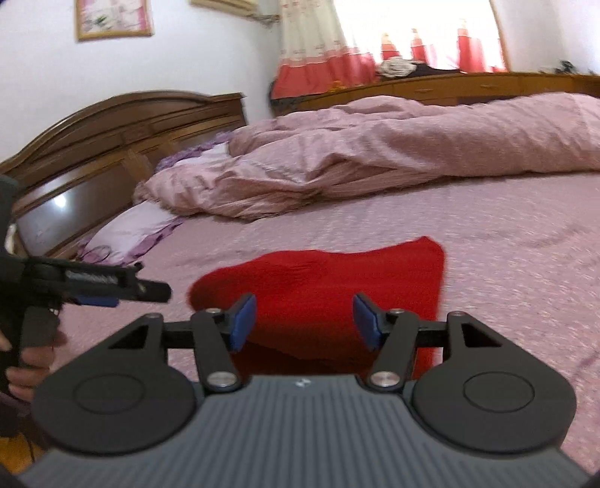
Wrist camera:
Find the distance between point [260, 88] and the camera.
7.7 ft
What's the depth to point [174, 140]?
4.7 ft
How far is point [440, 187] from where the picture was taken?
2.0 ft
